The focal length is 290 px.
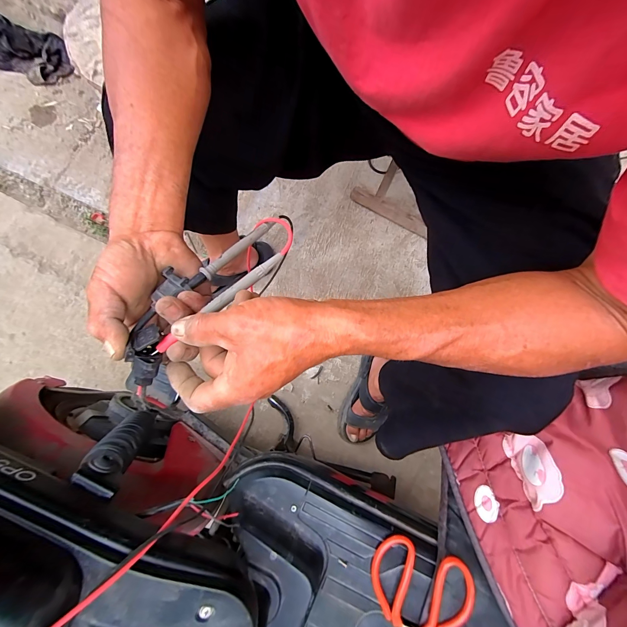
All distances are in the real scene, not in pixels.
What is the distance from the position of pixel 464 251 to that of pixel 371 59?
0.224 meters

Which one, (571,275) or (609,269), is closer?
(609,269)

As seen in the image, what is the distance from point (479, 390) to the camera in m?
0.304

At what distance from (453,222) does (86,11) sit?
87.4cm

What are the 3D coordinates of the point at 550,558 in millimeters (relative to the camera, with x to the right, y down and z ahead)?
(292, 302, 356)

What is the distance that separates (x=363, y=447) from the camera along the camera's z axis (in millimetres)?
767

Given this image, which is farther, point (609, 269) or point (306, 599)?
point (306, 599)

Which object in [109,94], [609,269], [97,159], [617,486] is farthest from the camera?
[97,159]

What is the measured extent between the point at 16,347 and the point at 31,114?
828mm

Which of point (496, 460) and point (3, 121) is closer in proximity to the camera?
point (496, 460)

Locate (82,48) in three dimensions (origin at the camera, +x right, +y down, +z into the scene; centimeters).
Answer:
(-48.1, -55.2, 60.3)

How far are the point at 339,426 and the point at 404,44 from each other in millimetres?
741

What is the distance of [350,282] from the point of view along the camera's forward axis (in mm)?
778

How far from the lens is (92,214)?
926 mm

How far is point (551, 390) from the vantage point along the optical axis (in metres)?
0.283

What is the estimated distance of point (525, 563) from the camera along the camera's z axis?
0.368 m

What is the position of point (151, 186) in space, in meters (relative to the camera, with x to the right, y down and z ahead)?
(-0.152, -0.119, 0.271)

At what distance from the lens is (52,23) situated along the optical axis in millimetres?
1078

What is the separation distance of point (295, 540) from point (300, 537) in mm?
13

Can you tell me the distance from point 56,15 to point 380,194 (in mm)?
1393

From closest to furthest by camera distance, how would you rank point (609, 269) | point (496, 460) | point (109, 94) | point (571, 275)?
point (609, 269) < point (571, 275) < point (109, 94) < point (496, 460)

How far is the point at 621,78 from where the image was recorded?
0.141 metres

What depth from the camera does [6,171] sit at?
97.7 cm
